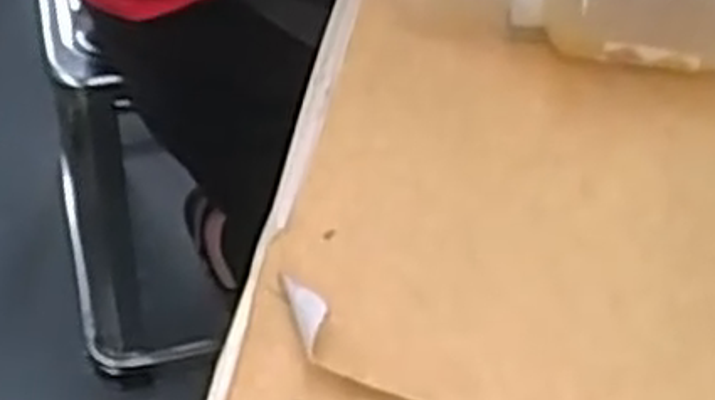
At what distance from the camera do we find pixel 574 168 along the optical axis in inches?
22.11

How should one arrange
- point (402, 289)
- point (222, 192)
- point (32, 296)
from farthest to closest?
1. point (32, 296)
2. point (222, 192)
3. point (402, 289)

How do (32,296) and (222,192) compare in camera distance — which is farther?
(32,296)

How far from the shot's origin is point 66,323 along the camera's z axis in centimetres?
136.8

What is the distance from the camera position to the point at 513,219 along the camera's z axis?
55.0 centimetres

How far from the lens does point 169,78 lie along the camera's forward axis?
3.001ft

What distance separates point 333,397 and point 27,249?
1.02m

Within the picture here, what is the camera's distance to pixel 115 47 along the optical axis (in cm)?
92.3

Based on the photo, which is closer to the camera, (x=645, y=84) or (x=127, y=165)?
(x=645, y=84)

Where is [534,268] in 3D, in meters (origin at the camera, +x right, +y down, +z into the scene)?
(0.077, 0.030, 0.534)

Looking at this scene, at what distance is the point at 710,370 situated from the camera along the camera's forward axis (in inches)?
20.21

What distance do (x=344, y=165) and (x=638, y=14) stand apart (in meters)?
0.15

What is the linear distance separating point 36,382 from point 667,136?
98.1 cm

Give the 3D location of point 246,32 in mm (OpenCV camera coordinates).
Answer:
(-77, -116, 832)

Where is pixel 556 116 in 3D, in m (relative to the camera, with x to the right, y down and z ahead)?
(0.093, -0.039, 0.575)

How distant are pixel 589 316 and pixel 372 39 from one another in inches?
6.79

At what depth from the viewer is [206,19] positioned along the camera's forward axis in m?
0.84

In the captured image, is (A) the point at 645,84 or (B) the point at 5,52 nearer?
(A) the point at 645,84

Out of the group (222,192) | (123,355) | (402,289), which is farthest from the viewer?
(123,355)

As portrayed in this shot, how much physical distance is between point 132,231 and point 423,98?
97.1cm

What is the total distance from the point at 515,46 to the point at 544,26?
0.02 m

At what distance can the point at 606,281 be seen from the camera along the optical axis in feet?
1.75

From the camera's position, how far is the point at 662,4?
56.3cm
